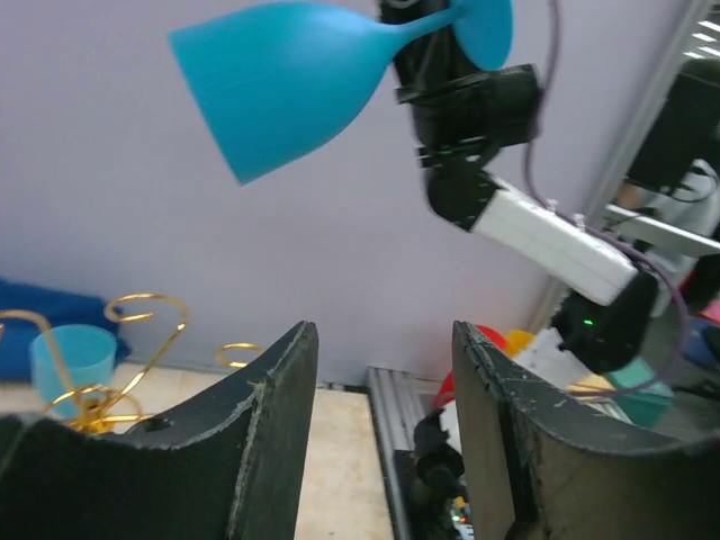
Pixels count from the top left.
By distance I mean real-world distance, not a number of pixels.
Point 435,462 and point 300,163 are 48.9 cm apart.
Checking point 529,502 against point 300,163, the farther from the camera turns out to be point 300,163.
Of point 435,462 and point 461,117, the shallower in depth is point 461,117.
